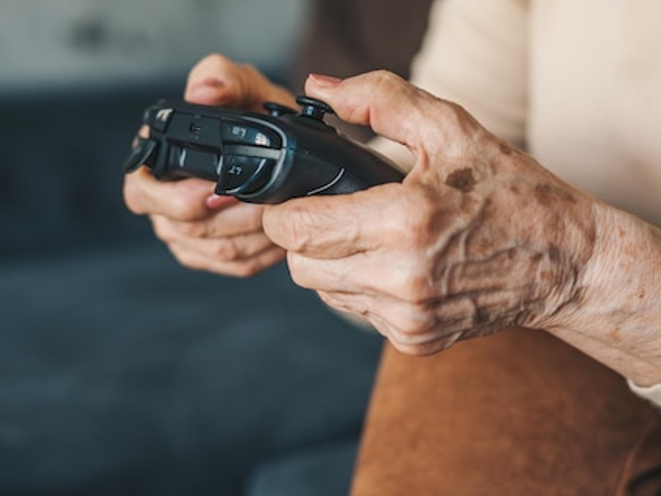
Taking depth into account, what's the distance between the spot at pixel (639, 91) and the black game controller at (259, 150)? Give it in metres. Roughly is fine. 0.26
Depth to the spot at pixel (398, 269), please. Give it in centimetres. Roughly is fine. 56
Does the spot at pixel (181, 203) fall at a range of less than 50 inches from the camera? yes
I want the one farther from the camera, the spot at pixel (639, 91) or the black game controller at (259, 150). spot at pixel (639, 91)
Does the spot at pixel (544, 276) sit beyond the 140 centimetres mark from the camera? no
